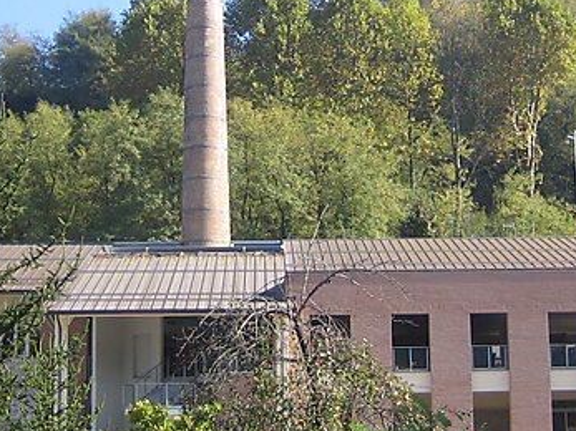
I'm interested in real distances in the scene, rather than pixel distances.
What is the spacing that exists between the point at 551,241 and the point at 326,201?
10.5 meters

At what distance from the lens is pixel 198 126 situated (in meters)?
38.1

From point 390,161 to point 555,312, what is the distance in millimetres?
21860

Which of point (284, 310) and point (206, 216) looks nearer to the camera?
point (284, 310)

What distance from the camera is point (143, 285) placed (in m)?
33.3

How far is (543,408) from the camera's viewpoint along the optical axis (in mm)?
34285

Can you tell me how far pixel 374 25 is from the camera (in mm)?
59246

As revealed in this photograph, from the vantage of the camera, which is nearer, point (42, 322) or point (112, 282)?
point (42, 322)

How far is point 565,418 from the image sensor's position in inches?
1408

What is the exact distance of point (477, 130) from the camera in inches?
2550

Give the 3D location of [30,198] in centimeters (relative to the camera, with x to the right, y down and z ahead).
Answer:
(-956, -65, 4906)

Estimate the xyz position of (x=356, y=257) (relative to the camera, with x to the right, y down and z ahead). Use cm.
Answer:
(185, 115, 3628)

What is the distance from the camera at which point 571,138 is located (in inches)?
2509

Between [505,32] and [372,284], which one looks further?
[505,32]

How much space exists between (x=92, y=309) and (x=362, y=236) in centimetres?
1905

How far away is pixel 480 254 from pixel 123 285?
32.6ft

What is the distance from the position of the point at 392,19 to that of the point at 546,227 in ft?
41.6

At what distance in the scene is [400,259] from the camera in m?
35.8

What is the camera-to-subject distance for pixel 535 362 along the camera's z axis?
34430 mm

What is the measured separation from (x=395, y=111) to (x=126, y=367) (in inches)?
1063

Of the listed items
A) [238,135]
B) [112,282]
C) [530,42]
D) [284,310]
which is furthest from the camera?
[530,42]

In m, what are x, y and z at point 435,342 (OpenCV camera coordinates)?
(3.79, 3.26, 34.34)

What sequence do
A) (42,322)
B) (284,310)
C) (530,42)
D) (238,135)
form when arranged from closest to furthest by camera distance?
(284,310) < (42,322) < (238,135) < (530,42)
